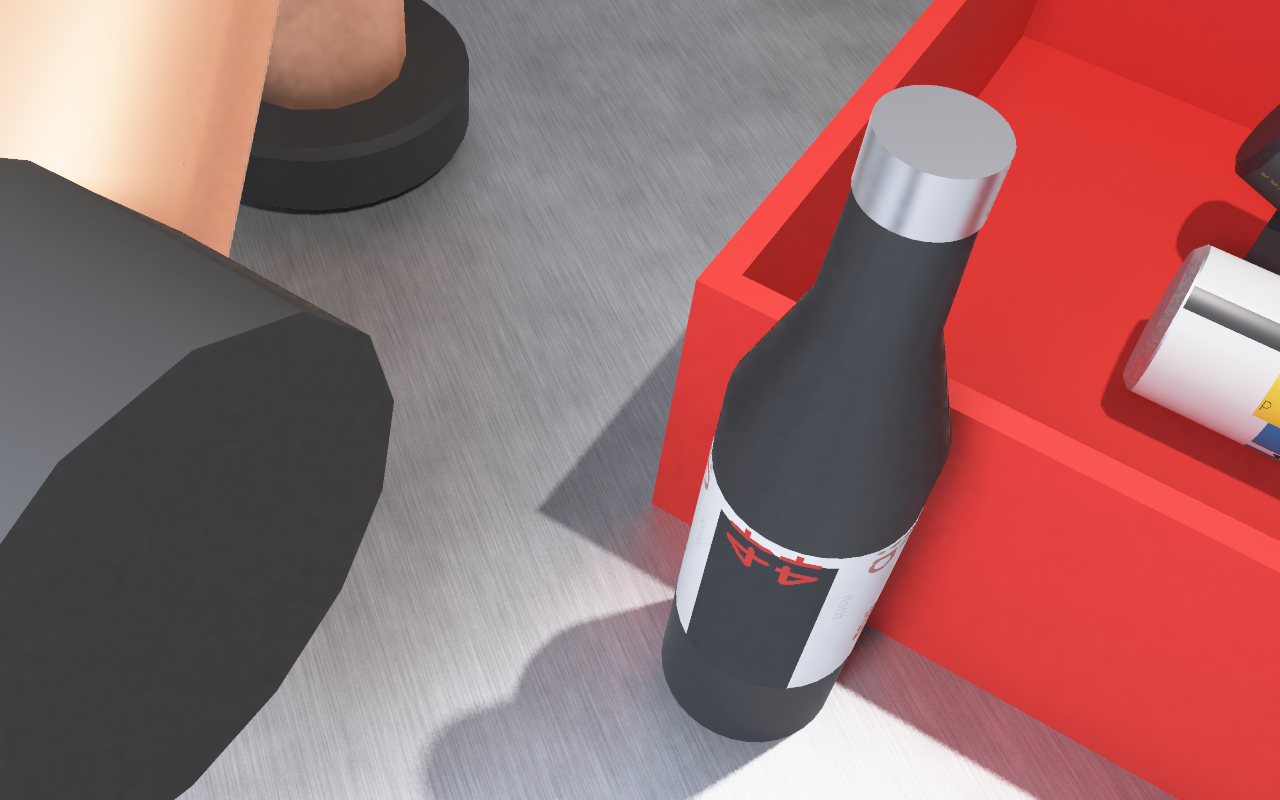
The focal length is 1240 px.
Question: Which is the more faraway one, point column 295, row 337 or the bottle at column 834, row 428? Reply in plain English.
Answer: For point column 295, row 337 versus the bottle at column 834, row 428, the deeper object is the bottle at column 834, row 428.

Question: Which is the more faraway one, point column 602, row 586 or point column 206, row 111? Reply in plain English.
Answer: For point column 602, row 586 versus point column 206, row 111, the deeper object is point column 602, row 586.

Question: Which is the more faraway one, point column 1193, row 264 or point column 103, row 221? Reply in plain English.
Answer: For point column 1193, row 264 versus point column 103, row 221, the deeper object is point column 1193, row 264.

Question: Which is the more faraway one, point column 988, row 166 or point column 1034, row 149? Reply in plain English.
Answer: For point column 988, row 166 versus point column 1034, row 149, the deeper object is point column 1034, row 149.

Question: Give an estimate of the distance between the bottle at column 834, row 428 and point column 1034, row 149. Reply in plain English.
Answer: Between the bottle at column 834, row 428 and point column 1034, row 149, the distance is 15.3in.

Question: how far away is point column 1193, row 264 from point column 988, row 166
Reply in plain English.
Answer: distance from point column 988, row 166 to point column 1193, row 264 is roughly 11.1in

